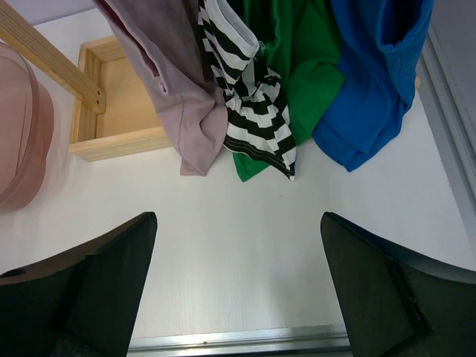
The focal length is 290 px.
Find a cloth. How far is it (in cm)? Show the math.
Location: (258, 133)
Endpoints: (223, 95), (279, 83)
Size in the image = √((279 - 223)² + (95 - 83)²) = 57 px
Real size ≈ 8.6 cm
Distance from the camera = focal length × real size / size in the image = 290 × 8.6 / 57 = 43.8 cm
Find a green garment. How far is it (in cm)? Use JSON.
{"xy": [301, 51], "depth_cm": 44.8}
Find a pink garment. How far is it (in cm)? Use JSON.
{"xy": [156, 31], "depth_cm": 30.2}
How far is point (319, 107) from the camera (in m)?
0.421
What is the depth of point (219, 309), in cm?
42.5
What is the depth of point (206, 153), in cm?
46.3
